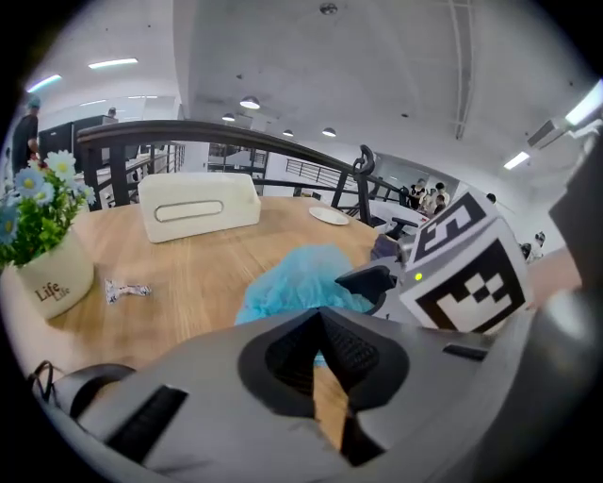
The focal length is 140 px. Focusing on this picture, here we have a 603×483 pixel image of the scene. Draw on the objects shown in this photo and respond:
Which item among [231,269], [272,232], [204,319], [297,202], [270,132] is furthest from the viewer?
[270,132]

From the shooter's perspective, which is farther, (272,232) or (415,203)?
(415,203)

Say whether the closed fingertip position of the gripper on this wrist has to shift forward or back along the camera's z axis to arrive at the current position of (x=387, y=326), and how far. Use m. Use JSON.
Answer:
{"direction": "back", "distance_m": 0.045}

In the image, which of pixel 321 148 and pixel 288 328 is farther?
pixel 321 148

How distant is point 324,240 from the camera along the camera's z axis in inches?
13.88

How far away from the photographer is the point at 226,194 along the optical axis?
0.254 m

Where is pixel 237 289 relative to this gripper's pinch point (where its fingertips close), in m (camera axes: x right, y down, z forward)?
(-0.106, 0.013, 0.058)

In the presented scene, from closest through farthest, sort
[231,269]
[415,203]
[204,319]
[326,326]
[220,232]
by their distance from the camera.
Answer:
[326,326]
[204,319]
[231,269]
[220,232]
[415,203]

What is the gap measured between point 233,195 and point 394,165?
20.087 feet

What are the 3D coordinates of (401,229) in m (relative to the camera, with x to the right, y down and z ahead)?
(0.785, -0.077, 1.131)

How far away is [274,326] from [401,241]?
0.132 meters

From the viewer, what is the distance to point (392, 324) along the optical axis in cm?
6.8

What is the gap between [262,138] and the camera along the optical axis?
580 millimetres

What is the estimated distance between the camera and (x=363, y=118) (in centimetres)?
369.8

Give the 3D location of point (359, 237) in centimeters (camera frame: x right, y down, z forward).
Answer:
(14.6, -0.4, 43.0)

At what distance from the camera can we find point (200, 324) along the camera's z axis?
11.3 cm

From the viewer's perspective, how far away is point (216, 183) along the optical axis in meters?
0.233

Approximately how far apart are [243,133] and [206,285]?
65.9 centimetres

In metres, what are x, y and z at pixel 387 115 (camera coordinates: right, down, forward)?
(2.319, -3.809, 3.257)

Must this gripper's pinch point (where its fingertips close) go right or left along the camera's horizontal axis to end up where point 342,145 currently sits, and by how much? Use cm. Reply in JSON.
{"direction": "right", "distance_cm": 115.9}

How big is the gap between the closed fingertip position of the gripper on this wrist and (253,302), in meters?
0.075

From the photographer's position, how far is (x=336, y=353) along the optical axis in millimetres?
77

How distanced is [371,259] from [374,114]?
210.87 inches

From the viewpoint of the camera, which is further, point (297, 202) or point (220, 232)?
point (297, 202)

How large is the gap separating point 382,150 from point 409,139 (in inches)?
41.00

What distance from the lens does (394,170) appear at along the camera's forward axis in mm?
4685

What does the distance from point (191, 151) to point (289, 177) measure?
403.3 cm
